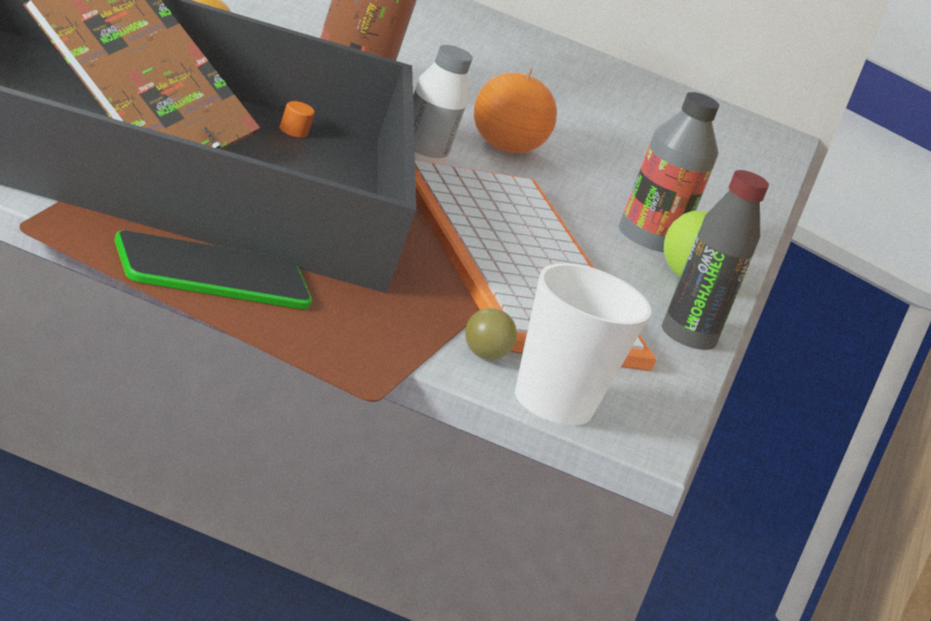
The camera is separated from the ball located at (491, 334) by 229 centimeters.
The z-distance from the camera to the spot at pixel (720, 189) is 278 centimeters.
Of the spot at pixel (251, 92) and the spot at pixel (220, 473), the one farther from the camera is the spot at pixel (220, 473).
